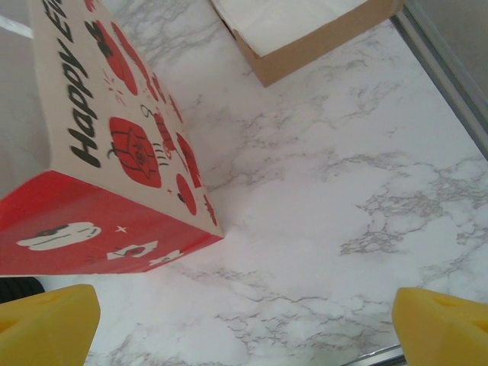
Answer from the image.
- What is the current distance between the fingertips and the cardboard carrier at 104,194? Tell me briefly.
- Measured at the fingertips, my distance to the cardboard carrier at 104,194 is 83 mm.
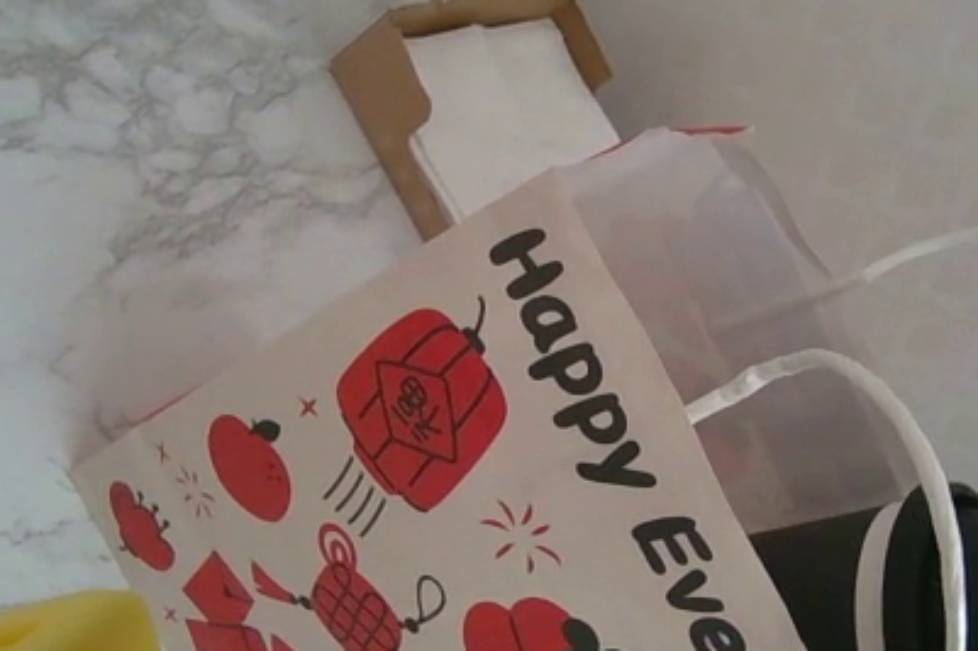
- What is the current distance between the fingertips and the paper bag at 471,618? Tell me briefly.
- Measured at the fingertips, my distance to the paper bag at 471,618 is 183 mm.
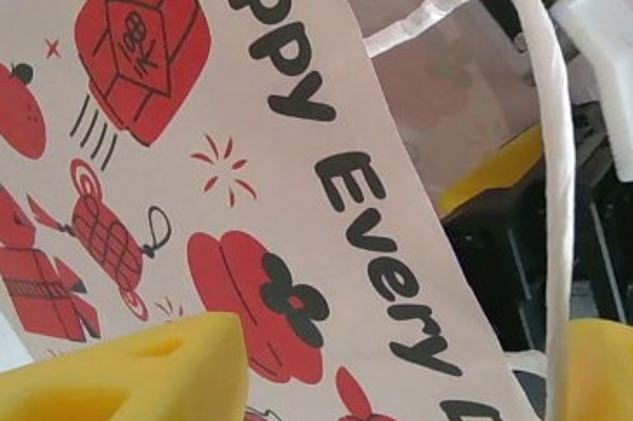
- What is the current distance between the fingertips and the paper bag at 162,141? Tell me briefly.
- Measured at the fingertips, my distance to the paper bag at 162,141 is 138 mm.
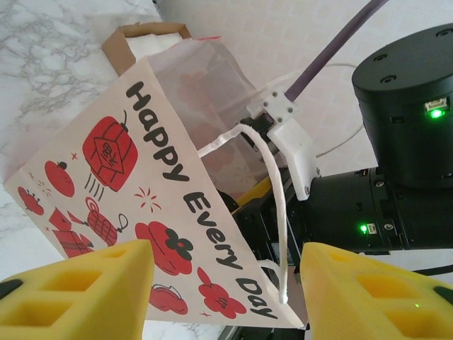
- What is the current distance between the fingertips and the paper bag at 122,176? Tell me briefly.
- Measured at the fingertips, my distance to the paper bag at 122,176 is 131 mm.
